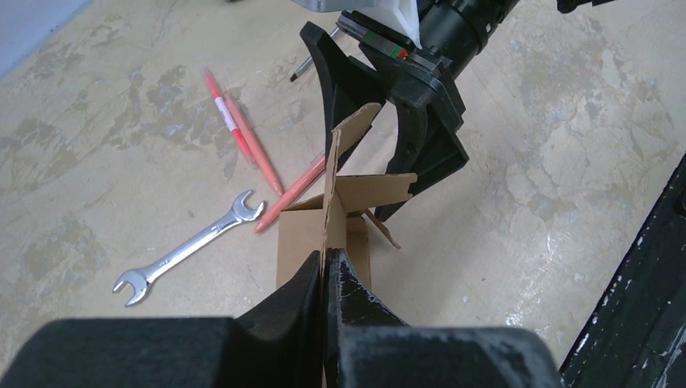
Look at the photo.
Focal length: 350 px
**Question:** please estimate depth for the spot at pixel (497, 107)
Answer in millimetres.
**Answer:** Approximately 381 millimeters.

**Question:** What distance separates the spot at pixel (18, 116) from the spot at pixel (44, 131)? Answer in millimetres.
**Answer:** roughly 45 millimeters

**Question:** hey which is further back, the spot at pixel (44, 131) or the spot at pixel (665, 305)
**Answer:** Looks like the spot at pixel (44, 131).

